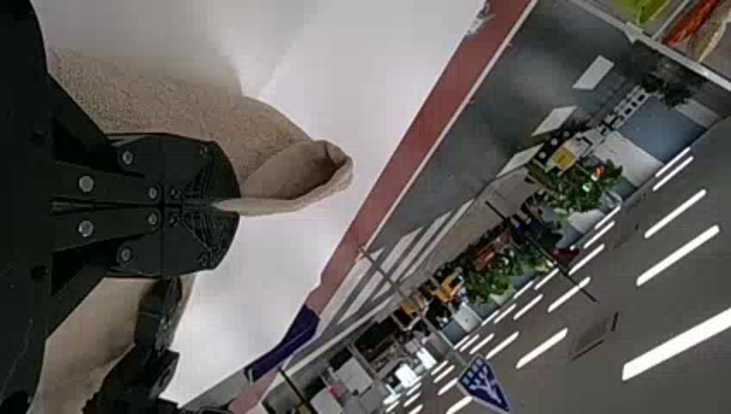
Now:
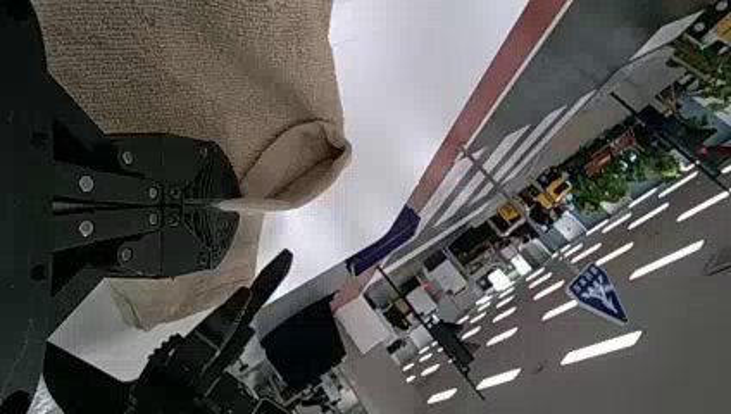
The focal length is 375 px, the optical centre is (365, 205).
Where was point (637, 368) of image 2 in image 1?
out of view
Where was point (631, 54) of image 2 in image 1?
[497, 172]
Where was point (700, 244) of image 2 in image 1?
[565, 331]
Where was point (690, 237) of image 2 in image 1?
[558, 325]
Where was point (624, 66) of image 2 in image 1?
[493, 181]
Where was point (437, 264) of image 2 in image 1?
[342, 363]
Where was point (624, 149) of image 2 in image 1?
[504, 246]
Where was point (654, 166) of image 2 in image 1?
[528, 262]
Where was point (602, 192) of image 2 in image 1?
[490, 285]
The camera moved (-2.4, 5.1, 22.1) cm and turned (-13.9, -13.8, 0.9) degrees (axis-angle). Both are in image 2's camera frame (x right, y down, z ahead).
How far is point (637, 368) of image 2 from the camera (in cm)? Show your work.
Same point in image 1: out of view, so can't triangulate
Depth: about 384.0 cm
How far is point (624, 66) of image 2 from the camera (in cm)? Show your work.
Same point in image 1: (493, 181)
Lens distortion: small
With the camera's turn undone = (493, 181) rotated by (13.9, 13.8, -0.9) degrees = (615, 73)
Parallax in x = 615 - 624 = -9 px, too small to triangulate
Depth: about 538.6 cm
